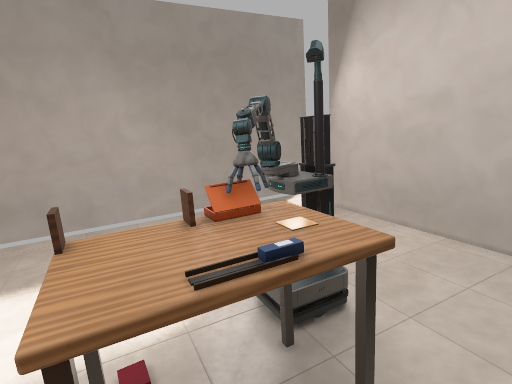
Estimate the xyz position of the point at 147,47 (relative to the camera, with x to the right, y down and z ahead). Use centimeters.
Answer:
(-147.2, -196.1, 407.4)

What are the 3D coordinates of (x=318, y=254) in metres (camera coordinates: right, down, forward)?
(0.181, 0.181, 0.868)

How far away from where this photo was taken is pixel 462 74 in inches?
103.30

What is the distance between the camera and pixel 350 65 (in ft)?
12.18

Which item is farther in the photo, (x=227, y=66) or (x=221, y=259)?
(x=227, y=66)

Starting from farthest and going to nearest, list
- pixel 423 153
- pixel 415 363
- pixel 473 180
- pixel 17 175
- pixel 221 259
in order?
pixel 17 175
pixel 423 153
pixel 473 180
pixel 415 363
pixel 221 259

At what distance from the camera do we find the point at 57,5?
11.688 feet

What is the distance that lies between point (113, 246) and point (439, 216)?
304.0 centimetres

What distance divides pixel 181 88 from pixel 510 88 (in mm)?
3736

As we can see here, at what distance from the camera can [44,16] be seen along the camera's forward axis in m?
3.52

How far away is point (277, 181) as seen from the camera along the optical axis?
68.06 inches

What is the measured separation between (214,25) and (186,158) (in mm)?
2007

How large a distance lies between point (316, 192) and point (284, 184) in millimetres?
304

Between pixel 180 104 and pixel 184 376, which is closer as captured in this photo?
pixel 184 376

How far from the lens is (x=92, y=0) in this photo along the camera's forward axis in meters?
3.71

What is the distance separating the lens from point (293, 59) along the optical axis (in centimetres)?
514.1

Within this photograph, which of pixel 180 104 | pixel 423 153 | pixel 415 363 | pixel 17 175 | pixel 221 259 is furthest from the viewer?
pixel 180 104

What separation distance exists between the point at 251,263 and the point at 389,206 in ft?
10.22

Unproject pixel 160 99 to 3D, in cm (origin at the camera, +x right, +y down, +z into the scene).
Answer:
(-135.2, -130.9, 425.0)

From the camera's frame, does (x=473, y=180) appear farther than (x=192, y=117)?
No

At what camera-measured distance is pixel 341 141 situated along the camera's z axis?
4045mm

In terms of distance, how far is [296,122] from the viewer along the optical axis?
5.36 metres

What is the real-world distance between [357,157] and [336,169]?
0.43 metres
